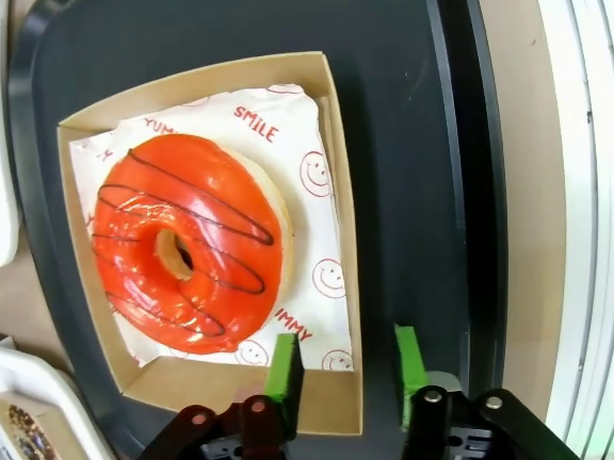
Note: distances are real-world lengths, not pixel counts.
Distance from pixel (x=498, y=164) to pixel (x=57, y=66)?
Answer:
241 mm
How far from the camera would you say pixel (x=337, y=379) is?
Answer:
168 mm
Measured from the camera, is pixel (x=498, y=164) farther than pixel (x=278, y=31)?
Answer:
nope
